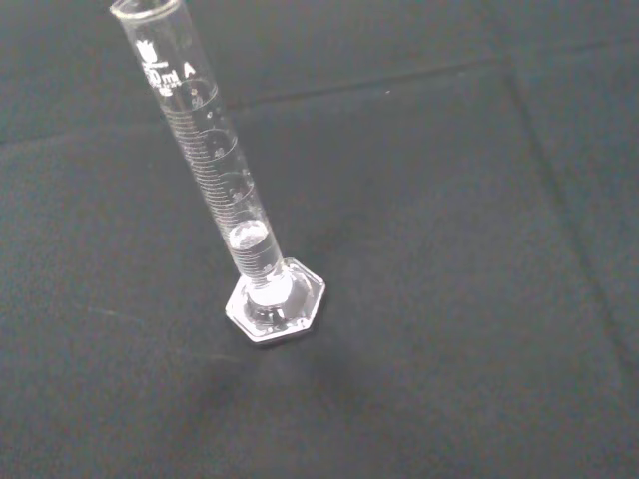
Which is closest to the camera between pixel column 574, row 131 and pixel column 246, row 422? Pixel column 246, row 422
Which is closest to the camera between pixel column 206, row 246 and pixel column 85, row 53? Pixel column 206, row 246
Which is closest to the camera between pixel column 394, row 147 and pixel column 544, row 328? Pixel column 544, row 328
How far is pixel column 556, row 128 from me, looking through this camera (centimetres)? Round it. Approximately 44 centimetres
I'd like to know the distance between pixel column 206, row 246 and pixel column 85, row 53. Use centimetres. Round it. Approximately 35 centimetres
